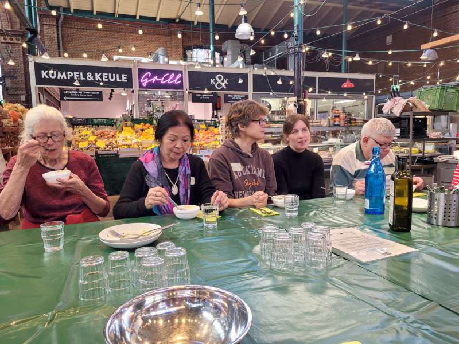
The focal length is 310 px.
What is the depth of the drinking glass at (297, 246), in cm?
115.4
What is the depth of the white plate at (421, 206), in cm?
191.9
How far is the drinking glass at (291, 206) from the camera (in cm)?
177.8
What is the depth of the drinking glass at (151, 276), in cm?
94.0
